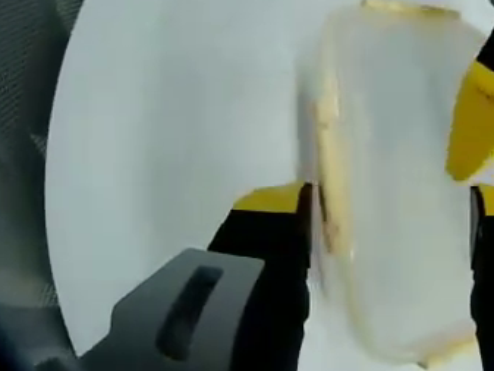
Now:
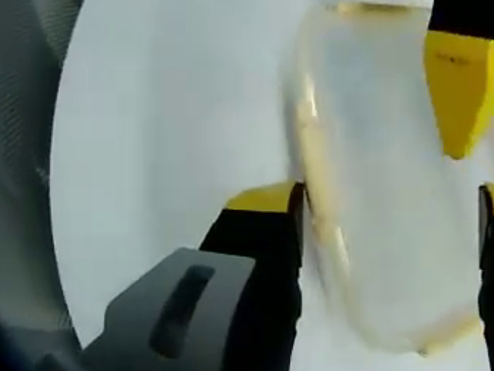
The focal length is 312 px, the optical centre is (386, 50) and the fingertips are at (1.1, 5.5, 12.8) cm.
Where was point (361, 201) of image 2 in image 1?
[373, 207]
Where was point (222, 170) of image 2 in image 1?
[228, 165]
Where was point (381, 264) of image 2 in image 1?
[387, 272]
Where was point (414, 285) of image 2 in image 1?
[417, 296]
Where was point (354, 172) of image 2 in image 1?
[368, 176]
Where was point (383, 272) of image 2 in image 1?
[388, 279]
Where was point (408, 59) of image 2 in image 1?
[436, 68]
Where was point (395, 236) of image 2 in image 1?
[404, 245]
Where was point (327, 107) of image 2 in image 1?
[350, 109]
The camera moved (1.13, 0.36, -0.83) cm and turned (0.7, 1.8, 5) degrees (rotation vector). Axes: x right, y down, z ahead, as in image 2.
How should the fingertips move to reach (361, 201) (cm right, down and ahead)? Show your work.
Same point in image 1: (373, 207)
Lens distortion: too large to triangulate
Estimated depth ≈ 17.9 cm
Right of the camera ≈ -1.6 cm
Down from the camera ≈ 9.5 cm
Offset = (right, down, depth) - fingertips = (-1.6, 9.5, 17.9) - (1.1, 5.5, 12.8) = (-2.7, 4.0, 5.1) cm
Would closing now pinch that exact spot? no
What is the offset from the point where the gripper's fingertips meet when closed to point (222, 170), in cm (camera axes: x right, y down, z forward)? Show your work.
Same point in image 1: (228, 165)
Lens distortion: too large to triangulate
Estimated depth ≈ 15.8 cm
Right of the camera ≈ -9.9 cm
Down from the camera ≈ 7.3 cm
Offset = (right, down, depth) - fingertips = (-9.9, 7.3, 15.8) - (1.1, 5.5, 12.8) = (-11.0, 1.8, 3.0) cm
Would closing now pinch that exact spot? no
